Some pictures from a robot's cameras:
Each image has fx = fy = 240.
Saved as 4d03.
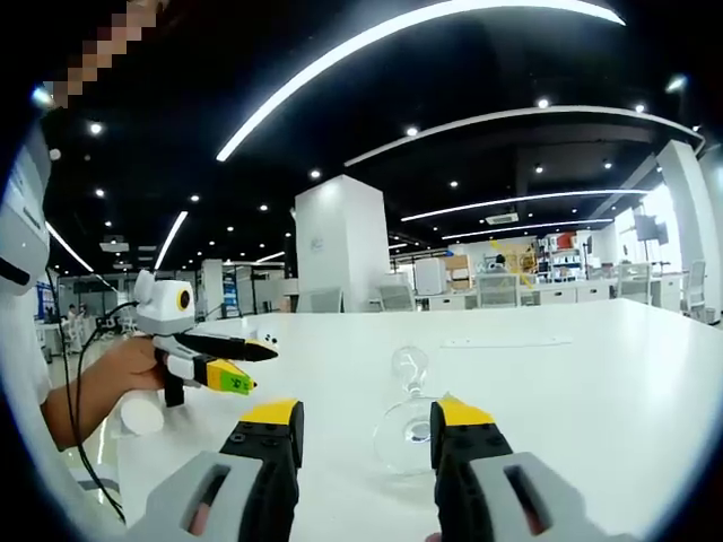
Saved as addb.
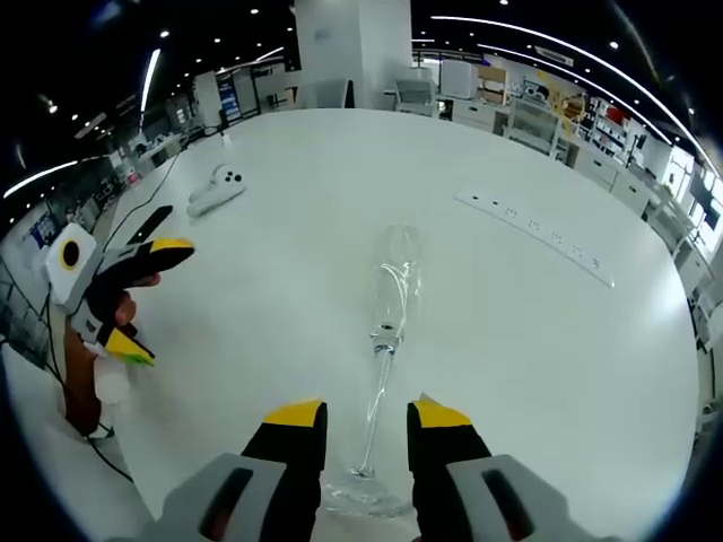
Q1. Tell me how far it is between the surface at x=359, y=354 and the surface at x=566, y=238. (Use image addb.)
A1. Approximately 0.38 m.

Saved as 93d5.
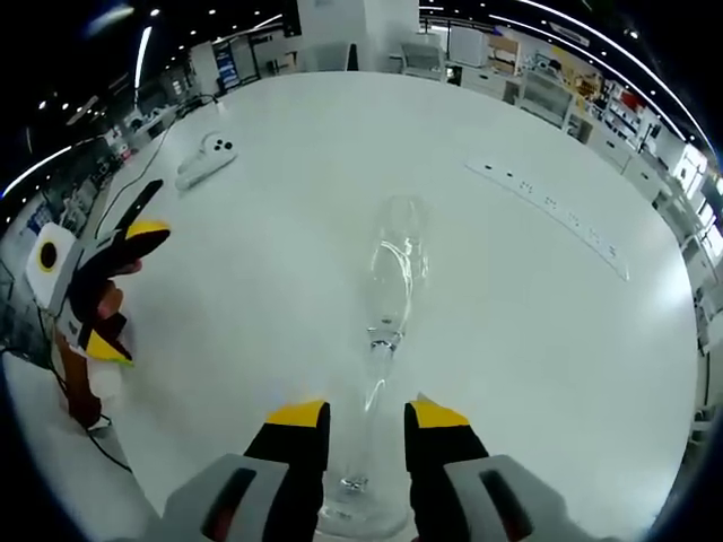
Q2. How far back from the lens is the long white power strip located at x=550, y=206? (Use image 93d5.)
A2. 0.25 m from the camera.

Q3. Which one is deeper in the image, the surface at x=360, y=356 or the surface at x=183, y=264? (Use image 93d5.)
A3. Farther: the surface at x=183, y=264

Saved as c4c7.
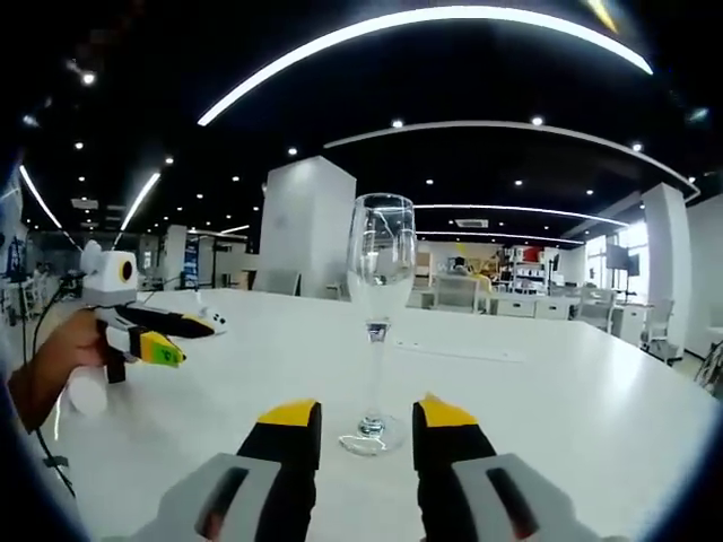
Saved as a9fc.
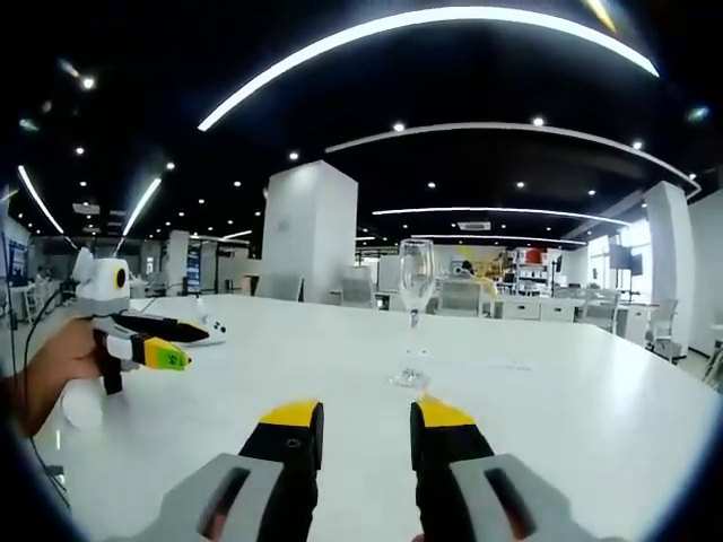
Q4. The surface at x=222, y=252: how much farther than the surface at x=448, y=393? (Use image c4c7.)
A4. 4.43 m more distance.

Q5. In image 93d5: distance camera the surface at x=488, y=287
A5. Approximately 0.19 m.

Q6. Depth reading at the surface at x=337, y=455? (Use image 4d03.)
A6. 0.18 m.

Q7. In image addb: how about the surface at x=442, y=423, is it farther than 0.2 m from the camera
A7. no

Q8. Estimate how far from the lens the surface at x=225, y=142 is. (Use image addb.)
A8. 0.73 m.

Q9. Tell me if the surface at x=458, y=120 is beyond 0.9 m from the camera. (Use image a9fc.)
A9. yes

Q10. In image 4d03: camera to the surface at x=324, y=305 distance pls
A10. It's about 2.05 m away.

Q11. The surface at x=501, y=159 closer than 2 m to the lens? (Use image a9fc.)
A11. no

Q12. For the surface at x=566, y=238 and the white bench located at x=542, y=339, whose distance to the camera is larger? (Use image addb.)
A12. Probably the surface at x=566, y=238.

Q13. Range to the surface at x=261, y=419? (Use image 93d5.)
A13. Its depth is about 0.15 m.

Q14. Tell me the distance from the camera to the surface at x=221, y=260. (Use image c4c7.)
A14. The surface at x=221, y=260 sits about 4.72 m away.

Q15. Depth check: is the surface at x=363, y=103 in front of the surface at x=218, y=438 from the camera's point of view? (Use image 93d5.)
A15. no

